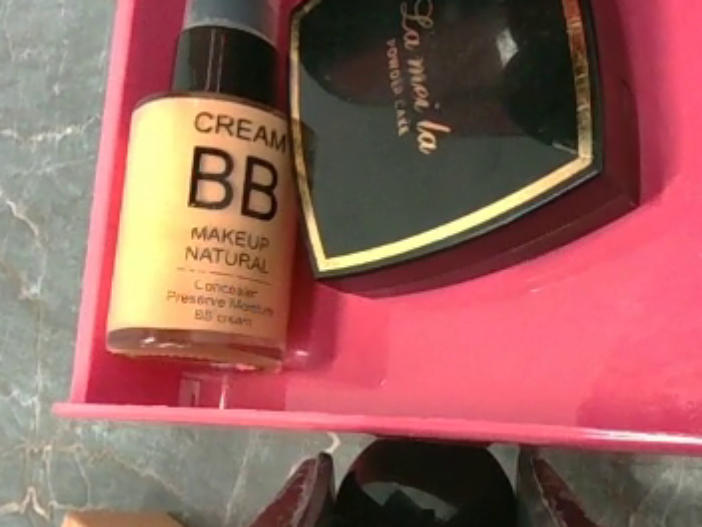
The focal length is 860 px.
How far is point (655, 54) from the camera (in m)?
0.15
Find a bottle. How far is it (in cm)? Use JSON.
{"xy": [204, 236], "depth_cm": 16.7}
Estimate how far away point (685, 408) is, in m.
0.14
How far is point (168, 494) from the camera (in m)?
0.23
